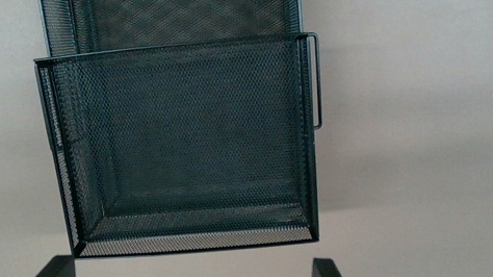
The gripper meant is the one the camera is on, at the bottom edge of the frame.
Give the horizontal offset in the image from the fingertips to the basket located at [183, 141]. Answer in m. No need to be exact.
left by 0.04

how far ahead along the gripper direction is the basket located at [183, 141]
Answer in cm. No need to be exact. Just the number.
36

